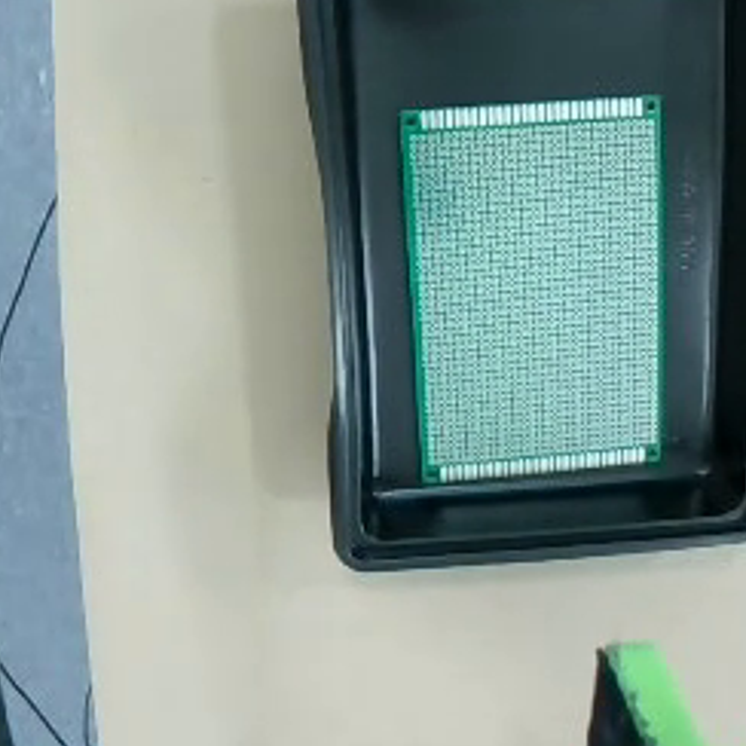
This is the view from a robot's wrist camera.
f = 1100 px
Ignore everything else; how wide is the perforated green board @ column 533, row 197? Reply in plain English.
Just about 78 mm.

